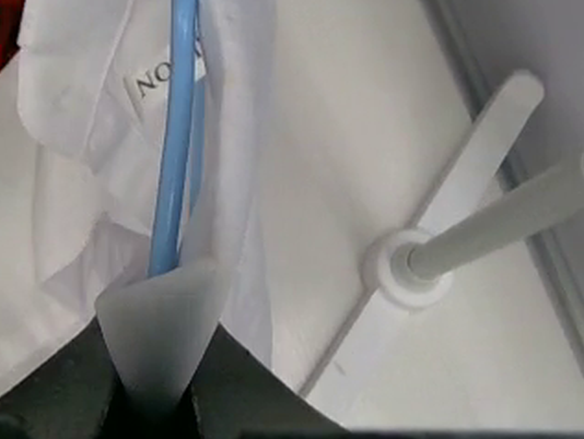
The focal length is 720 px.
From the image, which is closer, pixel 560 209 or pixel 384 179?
pixel 560 209

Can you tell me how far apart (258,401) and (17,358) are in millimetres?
420

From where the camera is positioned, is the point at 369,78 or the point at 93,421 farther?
the point at 369,78

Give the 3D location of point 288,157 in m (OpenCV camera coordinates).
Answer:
(-0.004, -0.048, 0.561)

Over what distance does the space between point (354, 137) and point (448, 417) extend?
216 millimetres

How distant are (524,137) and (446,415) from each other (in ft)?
0.78

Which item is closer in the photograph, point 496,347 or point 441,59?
point 496,347

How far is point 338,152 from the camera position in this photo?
57.1 cm

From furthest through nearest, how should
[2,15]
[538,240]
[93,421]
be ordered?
[538,240]
[2,15]
[93,421]

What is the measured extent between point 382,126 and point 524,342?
191 millimetres

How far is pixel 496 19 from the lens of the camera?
0.62 metres

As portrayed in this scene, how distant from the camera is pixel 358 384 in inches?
20.15

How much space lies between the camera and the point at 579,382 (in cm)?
56.7

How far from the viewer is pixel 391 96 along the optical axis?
1.947 feet

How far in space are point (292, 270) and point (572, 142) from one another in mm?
235

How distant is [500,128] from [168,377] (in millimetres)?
529

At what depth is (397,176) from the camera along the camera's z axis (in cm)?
57.7

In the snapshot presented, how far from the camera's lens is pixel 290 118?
1.871 feet

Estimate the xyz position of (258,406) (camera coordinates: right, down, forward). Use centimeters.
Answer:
(-0.4, 2.1, 8.3)

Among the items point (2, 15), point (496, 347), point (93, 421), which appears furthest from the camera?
point (496, 347)

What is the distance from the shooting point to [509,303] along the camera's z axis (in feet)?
1.87

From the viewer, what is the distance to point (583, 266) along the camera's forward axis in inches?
24.11

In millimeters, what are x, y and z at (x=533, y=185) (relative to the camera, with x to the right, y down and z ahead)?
(110, -16, 355)
